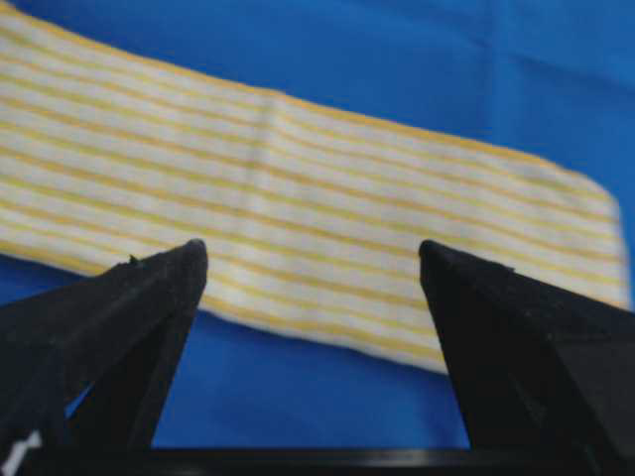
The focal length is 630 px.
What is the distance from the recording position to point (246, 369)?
0.951 feet

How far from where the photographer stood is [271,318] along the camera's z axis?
0.303m

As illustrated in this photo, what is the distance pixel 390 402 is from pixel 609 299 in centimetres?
13.9

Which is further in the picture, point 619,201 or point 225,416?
point 619,201

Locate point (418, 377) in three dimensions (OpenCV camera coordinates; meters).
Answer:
(0.054, 0.069, 0.305)

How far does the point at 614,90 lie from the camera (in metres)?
0.412

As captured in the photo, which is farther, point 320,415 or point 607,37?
point 607,37

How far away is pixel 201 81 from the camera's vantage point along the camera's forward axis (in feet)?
1.160

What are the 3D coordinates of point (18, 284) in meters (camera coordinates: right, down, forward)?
(-0.132, 0.023, 0.289)

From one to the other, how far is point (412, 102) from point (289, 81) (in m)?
0.075

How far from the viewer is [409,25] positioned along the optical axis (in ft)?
1.326

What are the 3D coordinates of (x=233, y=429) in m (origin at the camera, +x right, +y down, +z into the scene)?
(-0.032, 0.086, 0.276)

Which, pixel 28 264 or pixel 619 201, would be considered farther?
pixel 619 201

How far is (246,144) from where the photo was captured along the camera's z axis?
1.119 feet

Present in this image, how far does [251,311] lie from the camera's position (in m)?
0.302

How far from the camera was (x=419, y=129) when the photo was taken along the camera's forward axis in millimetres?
369

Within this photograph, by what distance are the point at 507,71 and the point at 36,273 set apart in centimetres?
30.2

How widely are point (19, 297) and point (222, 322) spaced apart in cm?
9.3

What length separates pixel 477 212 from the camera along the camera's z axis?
0.350m

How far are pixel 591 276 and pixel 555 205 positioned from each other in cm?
4.5

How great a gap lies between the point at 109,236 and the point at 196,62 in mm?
119
